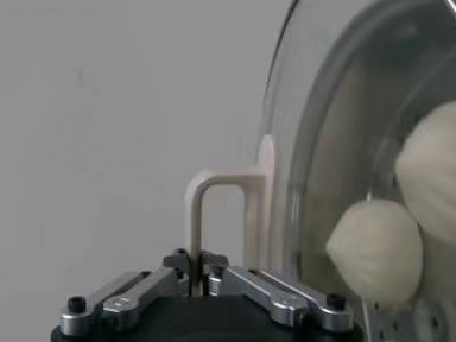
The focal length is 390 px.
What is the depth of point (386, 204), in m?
0.286
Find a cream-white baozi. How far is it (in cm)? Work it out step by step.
Position in the image: (374, 247)
Opposite edges: (374, 200), (374, 301)
Size in the image = 301 - 200 = 101 px
True size ≈ 7.2 cm
Distance from the camera = focal length × true size / size in the image = 390 × 7.2 / 101 = 27.8 cm
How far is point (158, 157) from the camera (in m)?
0.526
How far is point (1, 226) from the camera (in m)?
0.530
